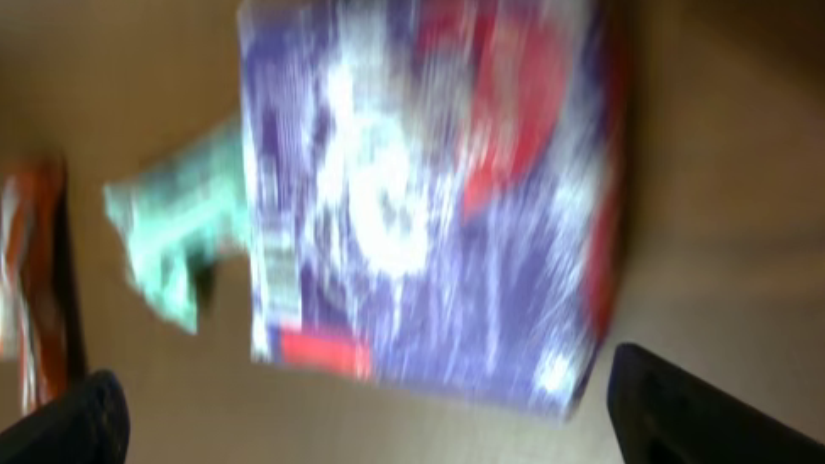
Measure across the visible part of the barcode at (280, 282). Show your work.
Physical size ≈ 3.4 cm
Endpoints: (278, 235), (282, 323)
Size in the image = √((282 - 278)² + (323 - 235)²) = 88 px
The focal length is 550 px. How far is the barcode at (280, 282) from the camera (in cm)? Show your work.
Depth = focal length × physical size / size in the image = 550 × 3.4 / 88 = 21.2 cm
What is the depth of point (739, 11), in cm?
16.7
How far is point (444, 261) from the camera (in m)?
0.170
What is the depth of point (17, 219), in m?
0.338
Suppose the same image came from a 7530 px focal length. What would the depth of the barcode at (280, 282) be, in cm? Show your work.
Depth = focal length × physical size / size in the image = 7530 × 3.4 / 88 = 290.9 cm
